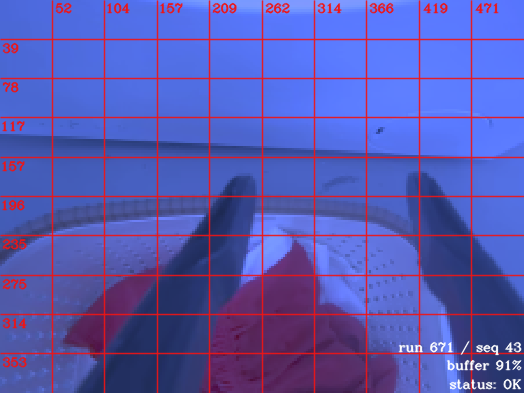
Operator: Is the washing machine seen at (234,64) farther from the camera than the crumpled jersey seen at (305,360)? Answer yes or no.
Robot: No.
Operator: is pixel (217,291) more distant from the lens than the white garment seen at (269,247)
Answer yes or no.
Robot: No.
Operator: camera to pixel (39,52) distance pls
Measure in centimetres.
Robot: 25.5 centimeters.
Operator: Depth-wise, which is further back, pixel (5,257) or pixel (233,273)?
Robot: Pixel (5,257).
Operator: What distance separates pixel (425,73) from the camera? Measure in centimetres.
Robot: 23.9 centimeters.
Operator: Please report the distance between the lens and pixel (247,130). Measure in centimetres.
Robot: 35.2 centimeters.
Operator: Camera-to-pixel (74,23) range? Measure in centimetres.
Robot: 22.5 centimeters.
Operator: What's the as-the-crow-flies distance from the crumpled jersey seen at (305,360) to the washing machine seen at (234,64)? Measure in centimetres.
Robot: 21.5 centimeters.
